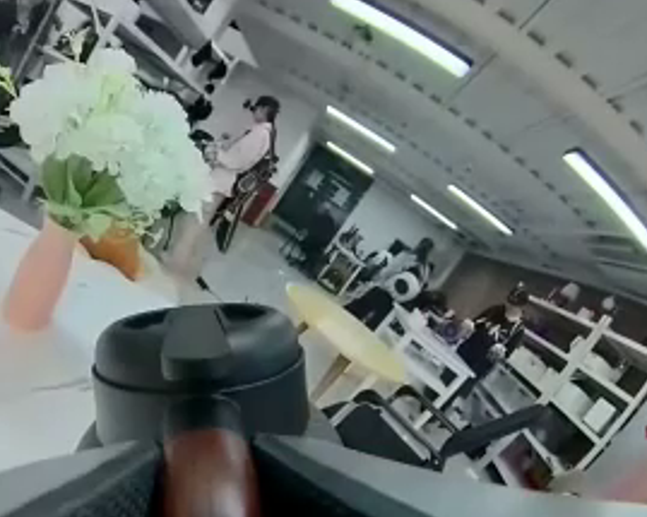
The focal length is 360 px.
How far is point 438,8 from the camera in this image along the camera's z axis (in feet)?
8.078

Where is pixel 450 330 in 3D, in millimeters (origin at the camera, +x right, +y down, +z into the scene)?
(1003, 549, 2897)

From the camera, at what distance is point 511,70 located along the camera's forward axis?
111.69 inches

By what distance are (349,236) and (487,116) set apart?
2.373 meters

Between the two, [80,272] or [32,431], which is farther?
[80,272]

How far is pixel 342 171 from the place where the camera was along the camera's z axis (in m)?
5.260

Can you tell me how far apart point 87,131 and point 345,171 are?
5224mm

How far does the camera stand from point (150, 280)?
172.9cm

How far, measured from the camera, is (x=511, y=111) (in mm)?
3468

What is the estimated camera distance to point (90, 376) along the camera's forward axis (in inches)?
12.39

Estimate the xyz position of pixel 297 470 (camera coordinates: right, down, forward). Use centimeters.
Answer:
(-0.4, 5.2, 8.2)

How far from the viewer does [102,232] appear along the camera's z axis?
258 millimetres

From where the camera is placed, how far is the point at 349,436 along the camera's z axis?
130.2 centimetres

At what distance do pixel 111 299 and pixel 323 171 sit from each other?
4.924 metres

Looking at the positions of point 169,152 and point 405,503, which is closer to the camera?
point 405,503

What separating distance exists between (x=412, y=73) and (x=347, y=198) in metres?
1.912

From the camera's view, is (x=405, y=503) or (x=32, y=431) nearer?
(x=405, y=503)
